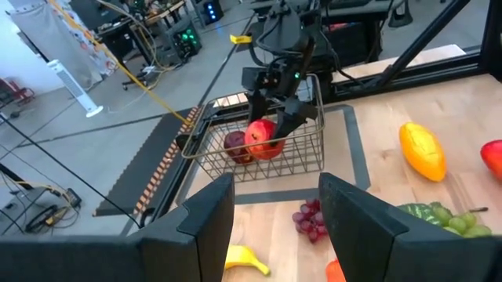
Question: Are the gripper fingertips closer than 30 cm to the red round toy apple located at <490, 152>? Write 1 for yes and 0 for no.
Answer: 0

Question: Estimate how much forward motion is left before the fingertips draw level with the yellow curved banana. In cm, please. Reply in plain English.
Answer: Close to 21.7 cm.

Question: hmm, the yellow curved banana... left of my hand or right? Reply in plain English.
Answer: Looks like left.

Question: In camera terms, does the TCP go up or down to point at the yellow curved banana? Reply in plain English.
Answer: Needs to go down.

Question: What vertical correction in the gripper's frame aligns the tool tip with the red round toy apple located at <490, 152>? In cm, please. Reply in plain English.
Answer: Go 8.3 cm down.

